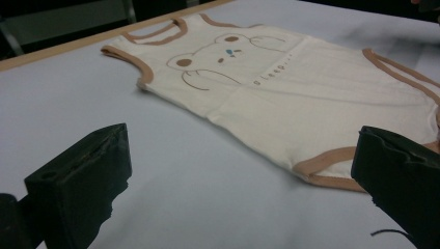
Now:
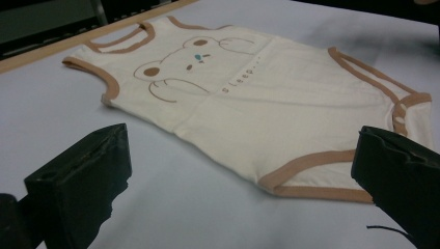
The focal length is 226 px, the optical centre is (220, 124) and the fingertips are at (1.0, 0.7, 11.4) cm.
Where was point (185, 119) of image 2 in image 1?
[217, 106]
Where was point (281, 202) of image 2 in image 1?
[316, 191]
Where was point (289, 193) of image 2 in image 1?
[324, 182]
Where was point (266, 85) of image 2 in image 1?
[298, 80]
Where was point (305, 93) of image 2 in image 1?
[339, 90]
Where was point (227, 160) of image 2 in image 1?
[260, 146]
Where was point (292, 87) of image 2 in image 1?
[325, 84]
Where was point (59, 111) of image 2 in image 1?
[96, 92]
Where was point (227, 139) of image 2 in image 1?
[260, 127]
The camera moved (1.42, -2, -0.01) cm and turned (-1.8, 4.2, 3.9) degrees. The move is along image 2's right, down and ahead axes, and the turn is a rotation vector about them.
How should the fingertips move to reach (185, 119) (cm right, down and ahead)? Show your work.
Same point in image 1: (217, 106)
Lens distortion: small, but there's too little parallax to triangulate reliably
Estimated depth ≈ 23.2 cm
Right of the camera = (x − centre x) × depth / focal length = (185 − 220) × 23.2 / 226 = -3.6 cm
Down from the camera = (y − centre y) × depth / focal length = (119 − 124) × 23.2 / 226 = -0.5 cm
Offset = (right, down, depth) − fingertips = (-3.6, -0.5, 23.2) − (1.0, 0.7, 11.4) = (-4.6, -1.2, 11.8) cm
Would the fingertips close on that exact spot? no
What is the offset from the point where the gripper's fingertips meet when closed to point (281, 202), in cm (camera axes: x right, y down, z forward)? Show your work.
Same point in image 1: (316, 191)
Lens distortion: small
With the camera's turn undone = (316, 191) rotated by (1.8, -4.2, -3.9) degrees = (300, 176)
Parallax in y = 176 − 202 = -26 px
Pixels from centre = 176 − 124 = 52 px
Depth = (focal length × move down − pixels from centre × move ahead) / parallax = (226 × (-2) − 52 × (-0.01)) / (-26) = (-452 − (-0.52)) / (-26) = -451.48 / (-26) = 17.4 cm
Right of the camera = (x − centre x) × depth / focal length = (281 − 220) × 17.4 / 226 = 4.7 cm
Down from the camera = (y − centre y) × depth / focal length = (202 − 124) × 17.4 / 226 = 6.0 cm
Offset = (right, down, depth) − fingertips = (4.7, 6.0, 17.4) − (1.0, 0.7, 11.4) = (3.7, 5.3, 6.0) cm
Would the fingertips close on that exact spot? no
